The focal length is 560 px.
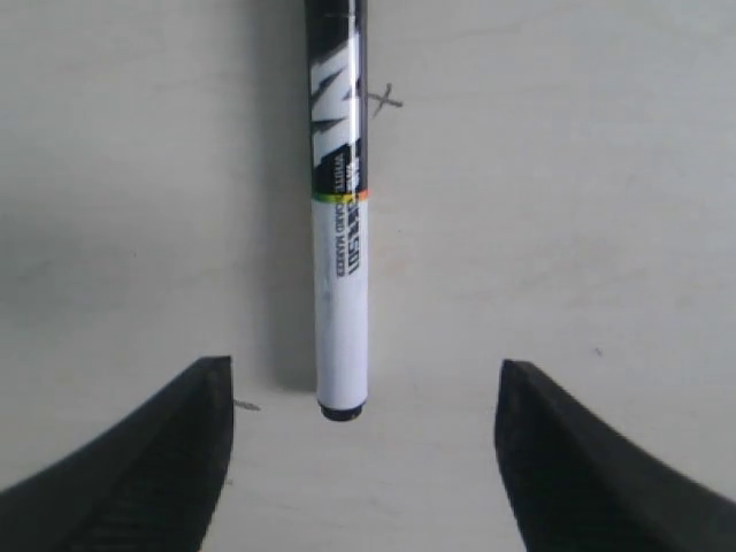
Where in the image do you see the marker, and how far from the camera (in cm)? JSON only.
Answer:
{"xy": [342, 230], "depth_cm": 14.6}

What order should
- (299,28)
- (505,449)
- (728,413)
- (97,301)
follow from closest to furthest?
(505,449) < (299,28) < (97,301) < (728,413)

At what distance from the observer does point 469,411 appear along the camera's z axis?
0.19m

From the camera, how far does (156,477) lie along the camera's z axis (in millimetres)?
80

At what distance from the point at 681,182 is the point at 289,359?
0.13 meters

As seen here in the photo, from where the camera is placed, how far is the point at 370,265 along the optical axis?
0.545 ft

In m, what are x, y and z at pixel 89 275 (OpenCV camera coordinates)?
(-0.079, 0.007, 0.164)

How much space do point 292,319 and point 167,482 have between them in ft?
0.29

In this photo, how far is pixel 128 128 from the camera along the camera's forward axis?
149 millimetres

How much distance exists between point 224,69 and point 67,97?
0.04m

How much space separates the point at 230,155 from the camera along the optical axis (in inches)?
6.02

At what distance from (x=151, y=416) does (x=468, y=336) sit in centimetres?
10.9

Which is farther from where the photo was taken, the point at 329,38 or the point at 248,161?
the point at 248,161

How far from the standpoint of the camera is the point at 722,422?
0.19 m

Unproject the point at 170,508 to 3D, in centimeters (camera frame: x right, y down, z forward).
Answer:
(-2.9, 3.9, 8.6)

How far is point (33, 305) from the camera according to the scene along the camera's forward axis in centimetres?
16.6

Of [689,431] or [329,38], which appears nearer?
[329,38]

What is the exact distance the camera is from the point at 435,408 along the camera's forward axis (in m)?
0.19
